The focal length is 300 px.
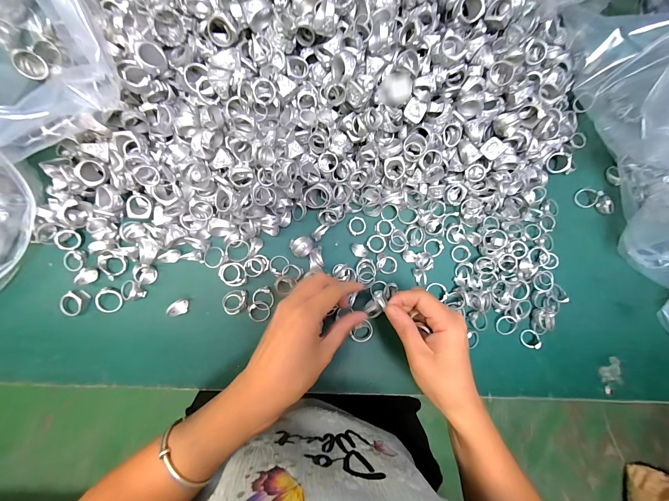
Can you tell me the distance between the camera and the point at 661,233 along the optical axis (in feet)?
1.170

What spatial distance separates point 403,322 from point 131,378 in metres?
0.279

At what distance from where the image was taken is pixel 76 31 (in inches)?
8.33

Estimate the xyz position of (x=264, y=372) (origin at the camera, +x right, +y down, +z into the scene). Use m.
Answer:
(-0.054, 0.094, 0.227)

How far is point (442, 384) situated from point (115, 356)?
1.048ft

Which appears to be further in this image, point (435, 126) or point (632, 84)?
point (632, 84)

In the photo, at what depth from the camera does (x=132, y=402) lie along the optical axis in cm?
102.0

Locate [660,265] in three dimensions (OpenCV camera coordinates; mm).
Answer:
(434, 21, 393)

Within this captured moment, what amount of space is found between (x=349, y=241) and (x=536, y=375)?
28.7 cm

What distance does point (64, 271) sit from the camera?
30.3cm

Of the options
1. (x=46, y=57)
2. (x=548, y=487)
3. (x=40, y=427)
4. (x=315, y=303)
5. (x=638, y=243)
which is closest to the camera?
(x=315, y=303)

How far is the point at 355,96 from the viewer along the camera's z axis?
0.295m

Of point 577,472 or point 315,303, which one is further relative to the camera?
point 577,472

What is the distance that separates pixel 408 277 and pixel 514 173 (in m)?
0.183

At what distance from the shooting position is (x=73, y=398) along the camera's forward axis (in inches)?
35.82

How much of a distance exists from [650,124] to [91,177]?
57.0cm

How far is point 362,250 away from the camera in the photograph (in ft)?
1.130

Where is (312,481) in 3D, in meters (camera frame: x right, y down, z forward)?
(-0.015, 0.160, 0.204)

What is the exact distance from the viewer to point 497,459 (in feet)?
0.878

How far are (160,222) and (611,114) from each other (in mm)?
611

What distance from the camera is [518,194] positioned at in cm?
37.0

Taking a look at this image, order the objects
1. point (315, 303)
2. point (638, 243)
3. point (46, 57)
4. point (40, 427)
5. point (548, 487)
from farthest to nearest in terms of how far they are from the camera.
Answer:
point (548, 487)
point (40, 427)
point (638, 243)
point (46, 57)
point (315, 303)

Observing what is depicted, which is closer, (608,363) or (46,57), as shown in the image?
(46,57)
